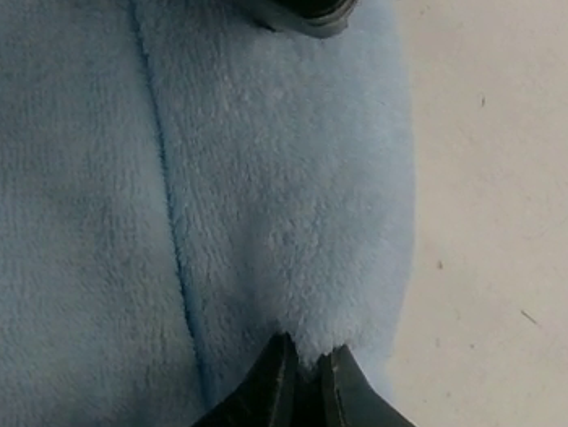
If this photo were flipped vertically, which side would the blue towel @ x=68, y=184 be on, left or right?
Left
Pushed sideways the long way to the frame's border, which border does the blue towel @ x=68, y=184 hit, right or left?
Right
